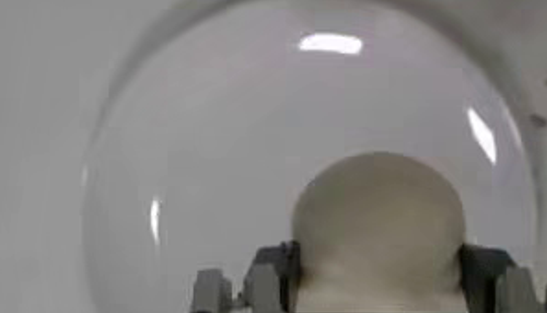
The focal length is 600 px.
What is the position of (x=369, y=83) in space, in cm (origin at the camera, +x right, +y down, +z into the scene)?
(6.8, -5.1, 41.9)

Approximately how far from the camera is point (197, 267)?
1.452ft

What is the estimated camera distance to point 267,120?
0.427 m

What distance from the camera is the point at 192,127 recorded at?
0.425m

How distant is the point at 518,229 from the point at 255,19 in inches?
9.42

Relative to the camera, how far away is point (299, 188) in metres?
0.435

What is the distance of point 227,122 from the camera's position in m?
0.426

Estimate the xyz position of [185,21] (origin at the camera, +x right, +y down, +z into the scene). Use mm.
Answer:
(-60, -94, 425)

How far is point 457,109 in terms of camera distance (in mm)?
414

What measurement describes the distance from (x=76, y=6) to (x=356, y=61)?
19.5 cm

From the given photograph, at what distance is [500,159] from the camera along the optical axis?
416 mm

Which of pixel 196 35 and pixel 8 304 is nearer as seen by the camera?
pixel 196 35

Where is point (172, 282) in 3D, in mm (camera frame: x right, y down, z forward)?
(-69, 88, 443)

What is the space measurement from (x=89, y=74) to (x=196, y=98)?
77mm

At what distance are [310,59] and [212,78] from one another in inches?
2.66

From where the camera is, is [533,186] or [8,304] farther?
[8,304]

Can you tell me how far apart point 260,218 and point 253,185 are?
24 mm

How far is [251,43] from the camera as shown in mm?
408

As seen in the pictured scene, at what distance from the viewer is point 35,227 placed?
1.465ft

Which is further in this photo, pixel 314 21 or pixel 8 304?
pixel 8 304

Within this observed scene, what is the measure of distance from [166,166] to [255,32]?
0.364ft
